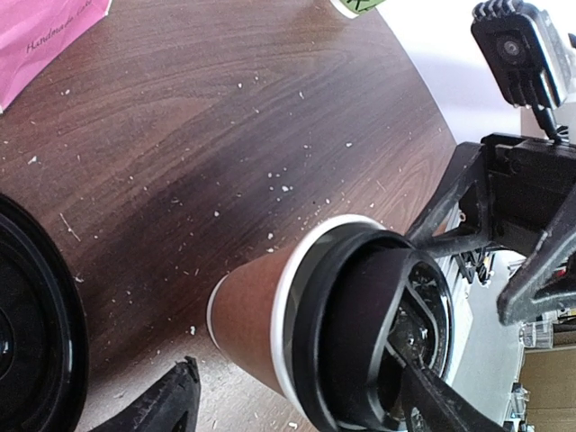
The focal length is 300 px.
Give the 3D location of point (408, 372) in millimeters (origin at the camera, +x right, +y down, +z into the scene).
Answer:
(36, 47, 85)

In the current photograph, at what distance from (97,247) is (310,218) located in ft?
0.504

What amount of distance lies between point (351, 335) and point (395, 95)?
408mm

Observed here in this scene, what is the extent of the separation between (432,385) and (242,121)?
20.3 cm

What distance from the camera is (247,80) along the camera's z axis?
0.741 feet

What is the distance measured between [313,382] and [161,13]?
0.265 meters

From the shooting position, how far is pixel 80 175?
13.5 cm

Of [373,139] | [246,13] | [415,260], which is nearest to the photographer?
[415,260]

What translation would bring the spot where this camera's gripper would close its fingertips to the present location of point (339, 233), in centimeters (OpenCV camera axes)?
(1.5, -4.9, 1.6)

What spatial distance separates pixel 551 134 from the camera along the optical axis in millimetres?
115

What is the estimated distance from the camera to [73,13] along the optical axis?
0.109 m

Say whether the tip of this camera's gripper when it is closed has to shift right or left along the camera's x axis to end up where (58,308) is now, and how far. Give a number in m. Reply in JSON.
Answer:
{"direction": "left", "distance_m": 0.070}

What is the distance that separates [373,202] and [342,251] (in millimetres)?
210

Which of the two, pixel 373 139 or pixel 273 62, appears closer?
pixel 273 62

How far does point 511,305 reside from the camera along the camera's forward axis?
0.086 m

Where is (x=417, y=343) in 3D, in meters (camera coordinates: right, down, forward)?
(0.047, 0.046, 0.106)

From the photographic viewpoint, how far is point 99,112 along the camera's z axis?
14.6 cm

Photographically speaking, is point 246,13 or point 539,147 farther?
point 246,13

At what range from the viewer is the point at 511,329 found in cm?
59.3

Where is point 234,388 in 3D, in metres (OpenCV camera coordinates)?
(-0.038, 0.100, 0.164)

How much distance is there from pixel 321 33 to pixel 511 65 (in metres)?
0.279

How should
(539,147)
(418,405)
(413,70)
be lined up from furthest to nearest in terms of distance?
(413,70) → (539,147) → (418,405)

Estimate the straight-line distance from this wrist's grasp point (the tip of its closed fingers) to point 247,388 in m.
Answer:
0.096

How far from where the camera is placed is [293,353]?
8.7cm

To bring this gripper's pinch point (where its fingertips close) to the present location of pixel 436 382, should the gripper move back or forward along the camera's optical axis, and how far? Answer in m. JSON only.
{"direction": "back", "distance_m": 0.021}

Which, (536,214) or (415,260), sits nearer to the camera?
(415,260)

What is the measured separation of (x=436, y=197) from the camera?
0.146m
